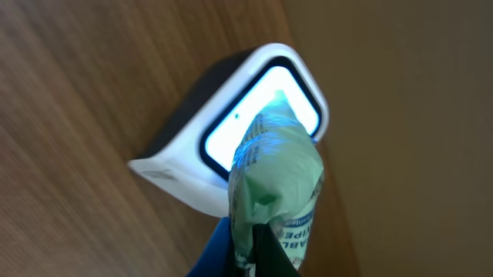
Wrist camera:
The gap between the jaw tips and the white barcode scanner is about 2.7 inches.
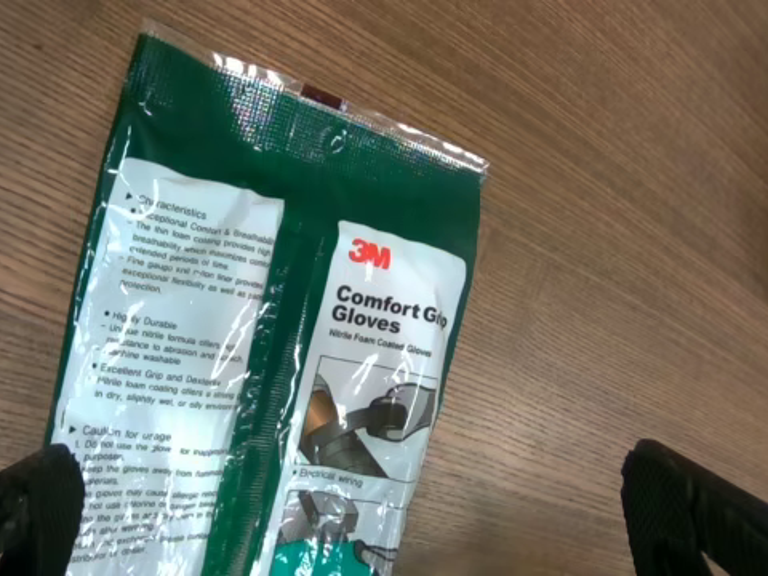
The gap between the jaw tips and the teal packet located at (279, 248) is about 3.7 inches.
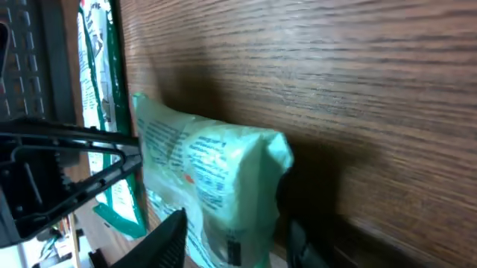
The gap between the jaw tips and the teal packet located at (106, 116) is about 7.5 inches.
